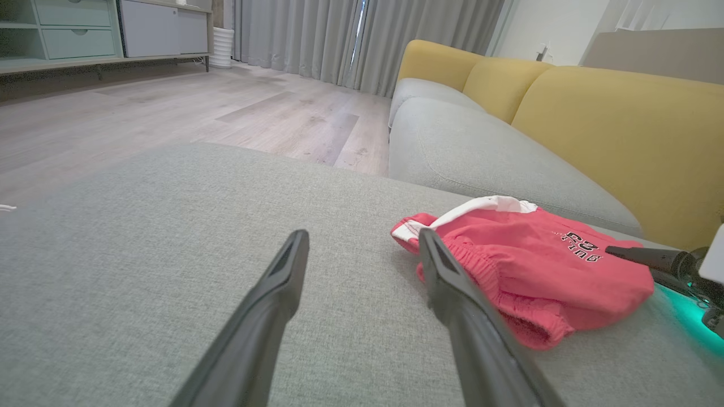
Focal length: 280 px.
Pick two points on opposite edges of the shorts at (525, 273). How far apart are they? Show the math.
Physical size ~ 19.5 cm
Edge pixels: (394, 226), (632, 312)
Size in the image = sqrt((632 - 394)**2 + (312 - 226)**2) = 253 px
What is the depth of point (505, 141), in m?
0.86
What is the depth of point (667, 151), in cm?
64.5
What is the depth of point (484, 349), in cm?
6.2
